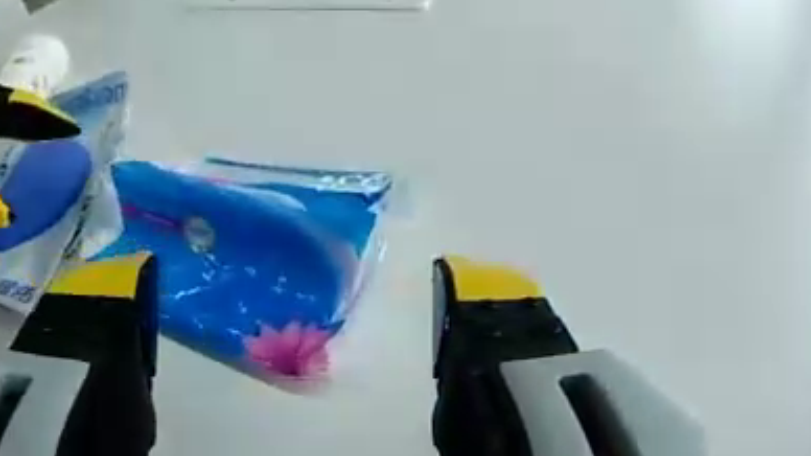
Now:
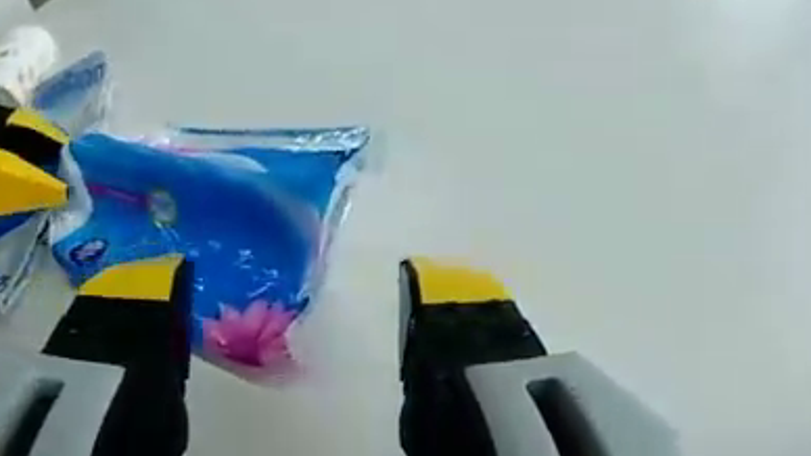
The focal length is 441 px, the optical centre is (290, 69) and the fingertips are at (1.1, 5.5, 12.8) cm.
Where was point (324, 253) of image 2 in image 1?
[361, 284]
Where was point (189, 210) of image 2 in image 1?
[227, 238]
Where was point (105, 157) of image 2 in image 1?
[147, 184]
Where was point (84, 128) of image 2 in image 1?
[111, 148]
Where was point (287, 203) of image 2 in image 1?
[324, 239]
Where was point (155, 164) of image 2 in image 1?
[199, 194]
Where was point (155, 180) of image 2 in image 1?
[196, 209]
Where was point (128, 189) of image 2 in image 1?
[169, 215]
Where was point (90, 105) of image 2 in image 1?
[113, 124]
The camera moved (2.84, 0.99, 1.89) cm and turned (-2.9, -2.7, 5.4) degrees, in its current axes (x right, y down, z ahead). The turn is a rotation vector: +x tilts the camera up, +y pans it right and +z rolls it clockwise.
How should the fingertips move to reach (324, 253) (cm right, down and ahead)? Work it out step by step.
Same point in image 1: (361, 284)
Lens distortion: too large to triangulate
Depth by eye ≈ 14.3 cm
Right of the camera ≈ 1.2 cm
Down from the camera ≈ 6.4 cm
Offset = (right, down, depth) − fingertips = (1.2, 6.4, 14.3) − (1.1, 5.5, 12.8) = (0.1, 0.9, 1.5) cm
Between the fingers? no
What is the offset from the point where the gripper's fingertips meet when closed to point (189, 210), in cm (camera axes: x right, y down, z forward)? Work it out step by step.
Same point in image 1: (227, 238)
Lens distortion: small
With the camera's turn undone = (227, 238) rotated by (2.9, 2.7, -5.4) degrees = (264, 216)
Disparity in x = 264 − 189 = 75 px
Pixels from centre = 264 − 290 = -26 px
Depth = (focal length × move right − pixels from centre × move ahead) / disparity = (441 × 2.84 − (-26) × 1.89) / 75 = (1252.44 − (-49.14)) / 75 = 1301.58 / 75 = 17.4 cm
Right of the camera ≈ -4.2 cm
Down from the camera ≈ 5.9 cm
Offset = (right, down, depth) − fingertips = (-4.2, 5.9, 17.4) − (1.1, 5.5, 12.8) = (-5.3, 0.4, 4.6) cm
Between the fingers? no
